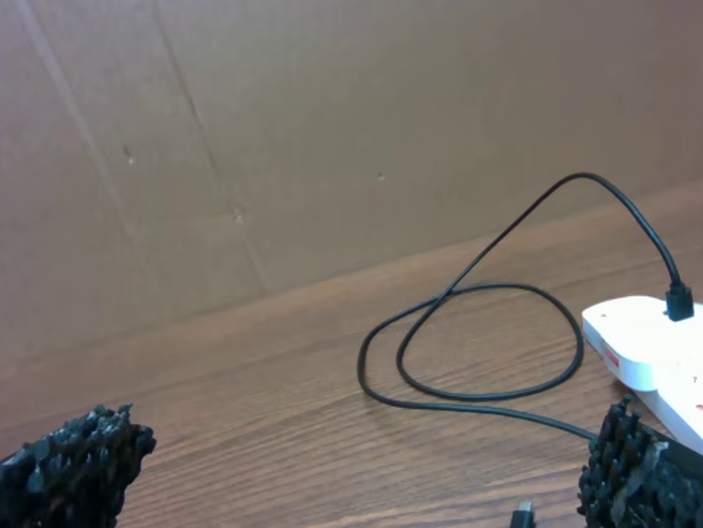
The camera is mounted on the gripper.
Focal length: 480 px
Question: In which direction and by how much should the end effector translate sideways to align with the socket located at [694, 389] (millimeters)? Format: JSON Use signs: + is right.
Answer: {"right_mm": 195}

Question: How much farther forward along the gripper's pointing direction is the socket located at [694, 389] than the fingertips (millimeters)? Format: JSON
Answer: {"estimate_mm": 155}

